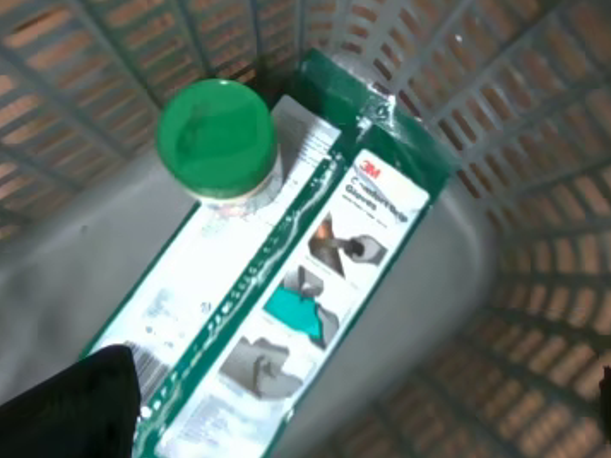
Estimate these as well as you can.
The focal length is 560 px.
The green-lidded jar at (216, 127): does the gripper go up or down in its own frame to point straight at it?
Down.

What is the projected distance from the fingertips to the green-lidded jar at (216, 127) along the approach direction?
22.4 cm.

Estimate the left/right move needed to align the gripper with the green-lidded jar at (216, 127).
8.7 cm to the left.

